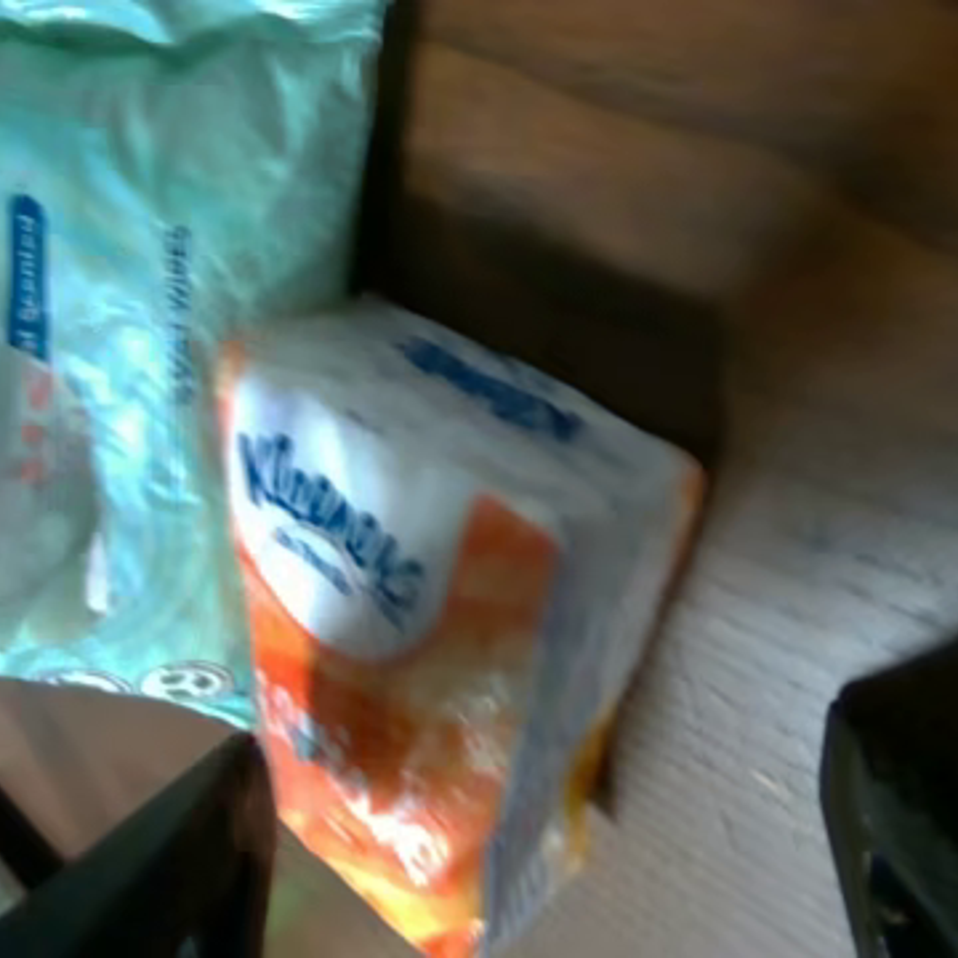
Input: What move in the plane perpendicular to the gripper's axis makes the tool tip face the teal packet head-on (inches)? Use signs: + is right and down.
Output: -1.6, -2.6
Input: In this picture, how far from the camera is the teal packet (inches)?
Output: 3.5
